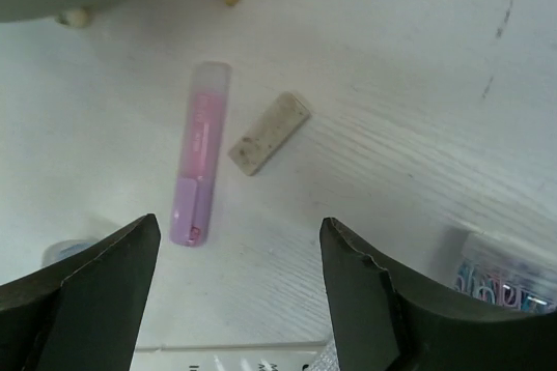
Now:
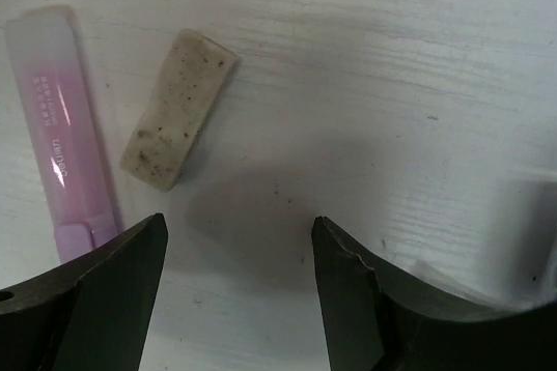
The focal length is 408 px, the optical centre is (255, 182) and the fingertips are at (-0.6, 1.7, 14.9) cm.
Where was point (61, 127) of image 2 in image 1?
[204, 124]
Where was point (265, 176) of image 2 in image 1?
[306, 184]
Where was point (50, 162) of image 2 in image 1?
[190, 140]
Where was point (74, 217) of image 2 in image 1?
[191, 174]
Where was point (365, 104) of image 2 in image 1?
[373, 157]
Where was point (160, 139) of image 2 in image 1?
[255, 145]
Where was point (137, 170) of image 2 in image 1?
[236, 158]
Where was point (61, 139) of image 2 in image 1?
[202, 130]
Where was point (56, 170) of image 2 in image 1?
[192, 146]
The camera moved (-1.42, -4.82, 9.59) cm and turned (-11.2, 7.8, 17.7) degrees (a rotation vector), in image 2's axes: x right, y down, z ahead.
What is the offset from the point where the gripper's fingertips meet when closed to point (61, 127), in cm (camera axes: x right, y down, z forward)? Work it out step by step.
Same point in image 1: (204, 124)
Lens distortion: small
Corrected for the turn = (204, 124) rotated by (11.2, -7.8, -17.7) degrees = (114, 66)
Shift in y = 66 - 127 = -61 px
Pixels from centre = 66 - 182 = -116 px
Depth = (focal length * move down - pixels from centre * move ahead) / shift = (408 * (-4.82) - (-116) * 9.59) / (-61) = (-1966.56 - (-1112.44)) / (-61) = -854.12 / (-61) = 14.0 cm
Right of the camera = (x - centre x) * depth / focal length = (61 - 255) * 14.0 / 408 = -6.7 cm
Down from the camera = (y - centre y) * depth / focal length = (127 - 182) * 14.0 / 408 = -1.9 cm
From the fingertips = (right, down, depth) - fingertips = (-6.7, -1.9, 14.0) - (-0.6, 1.7, 14.9) = (-6.1, -3.6, -0.9) cm
Between the fingers? no
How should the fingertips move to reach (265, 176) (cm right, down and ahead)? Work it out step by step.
Same point in image 1: (306, 184)
Lens distortion: small
Corrected for the turn = (306, 184) rotated by (11.2, -7.8, -17.7) degrees = (237, 97)
Shift in y = 97 - 176 = -79 px
Pixels from centre = 97 - 182 = -85 px
Depth = (focal length * move down - pixels from centre * move ahead) / shift = (408 * (-4.82) - (-85) * 9.59) / (-79) = (-1966.56 - (-815.15)) / (-79) = -1151.41 / (-79) = 14.6 cm
Right of the camera = (x - centre x) * depth / focal length = (265 - 255) * 14.6 / 408 = 0.4 cm
Down from the camera = (y - centre y) * depth / focal length = (176 - 182) * 14.6 / 408 = -0.2 cm
From the fingertips = (right, down, depth) - fingertips = (0.4, -0.2, 14.6) - (-0.6, 1.7, 14.9) = (1.0, -1.9, -0.3) cm
Between the fingers? maybe
